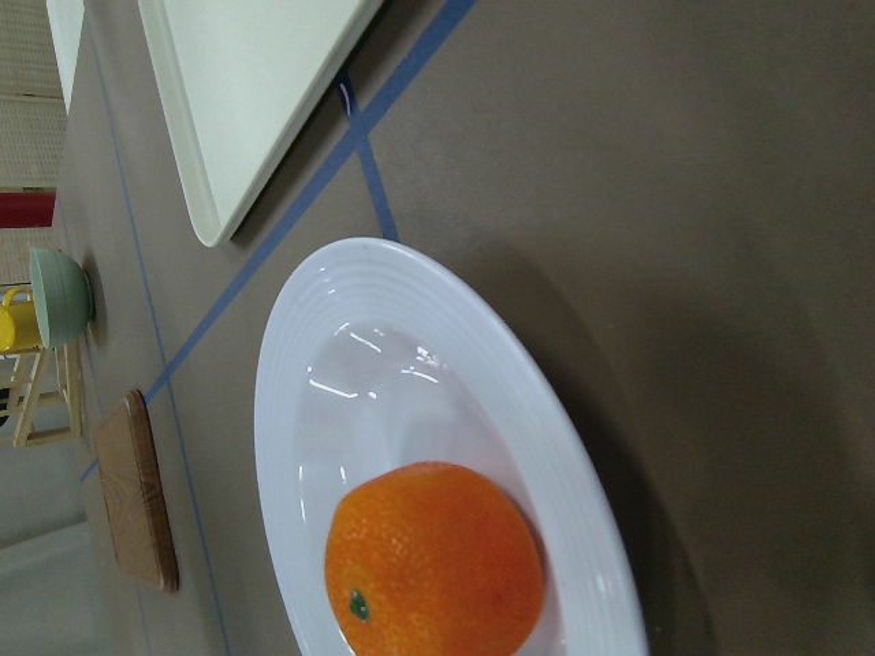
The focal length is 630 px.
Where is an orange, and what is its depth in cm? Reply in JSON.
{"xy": [435, 574], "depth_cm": 17.5}
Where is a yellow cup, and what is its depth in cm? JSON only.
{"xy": [19, 331], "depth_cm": 91.8}
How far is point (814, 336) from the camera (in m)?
0.14
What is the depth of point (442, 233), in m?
0.23
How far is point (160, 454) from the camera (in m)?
0.65
